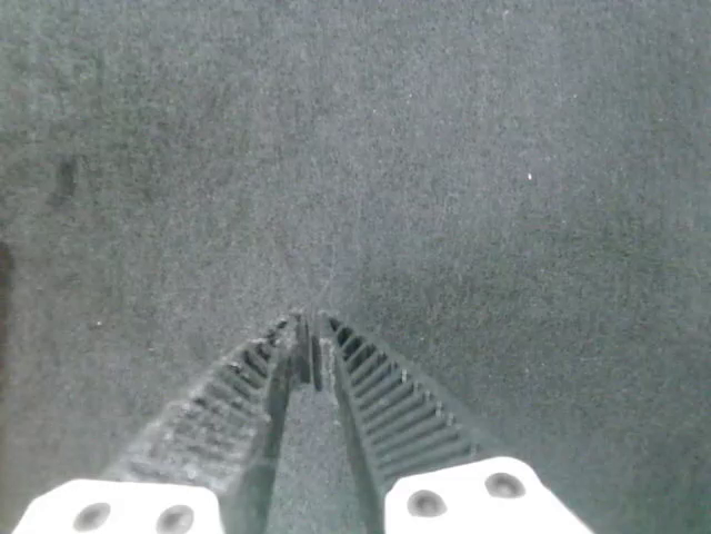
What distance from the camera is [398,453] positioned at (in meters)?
0.09

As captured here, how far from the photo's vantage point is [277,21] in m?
0.15

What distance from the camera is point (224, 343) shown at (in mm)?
147

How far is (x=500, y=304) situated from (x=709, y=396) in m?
0.07

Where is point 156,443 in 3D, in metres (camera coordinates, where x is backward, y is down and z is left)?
(-0.086, 0.031, 0.033)

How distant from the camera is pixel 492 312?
0.15 m

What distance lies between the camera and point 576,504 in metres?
0.15

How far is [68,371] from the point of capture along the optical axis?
14.6cm

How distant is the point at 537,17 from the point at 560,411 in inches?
4.62

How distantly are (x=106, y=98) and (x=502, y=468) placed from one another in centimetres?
14.3

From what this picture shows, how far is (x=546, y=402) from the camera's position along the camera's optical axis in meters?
0.15

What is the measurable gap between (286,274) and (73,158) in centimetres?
7.1

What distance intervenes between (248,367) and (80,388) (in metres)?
0.07

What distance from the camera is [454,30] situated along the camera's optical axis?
15.2 centimetres

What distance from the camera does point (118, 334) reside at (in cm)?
14.7

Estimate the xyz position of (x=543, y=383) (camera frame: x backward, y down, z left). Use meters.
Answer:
(-0.149, 0.036, -0.057)

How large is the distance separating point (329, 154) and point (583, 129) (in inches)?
3.01

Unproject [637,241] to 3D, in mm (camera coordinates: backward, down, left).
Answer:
(-151, -5, -86)
